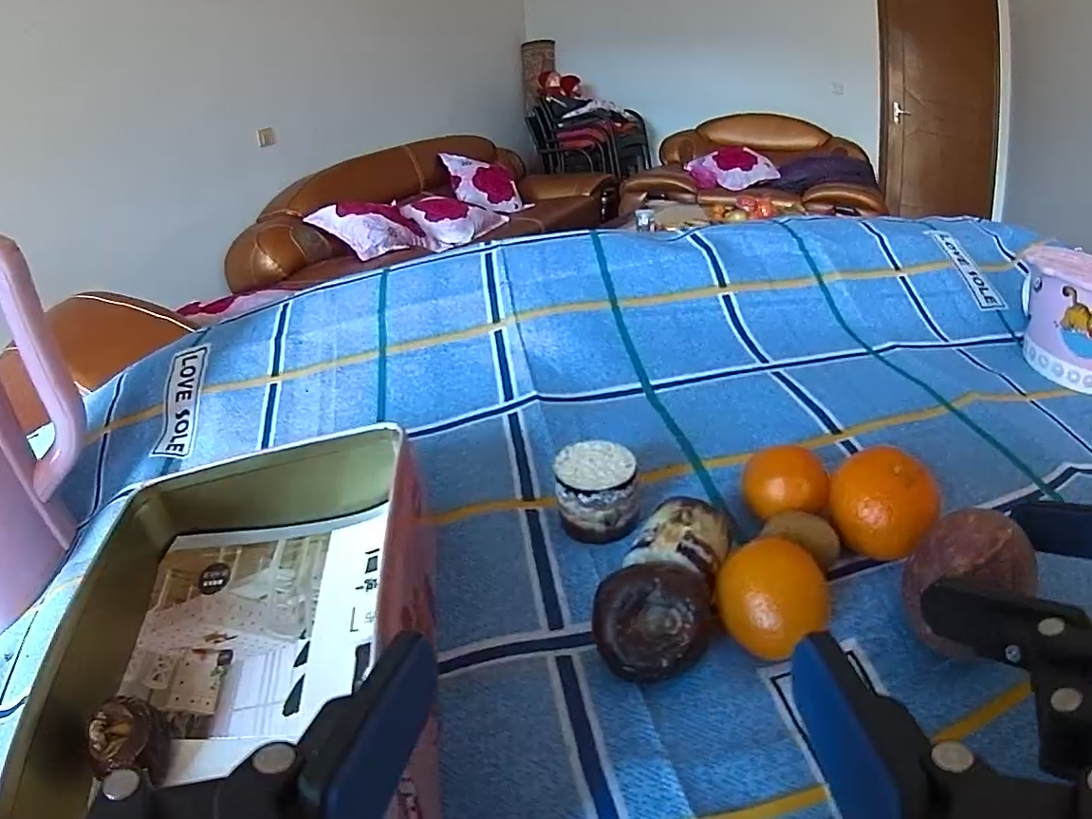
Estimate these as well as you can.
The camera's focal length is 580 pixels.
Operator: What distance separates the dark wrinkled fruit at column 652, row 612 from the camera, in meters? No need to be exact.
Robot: 0.17 m.
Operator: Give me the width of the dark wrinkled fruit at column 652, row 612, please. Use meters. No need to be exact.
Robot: 0.04 m.
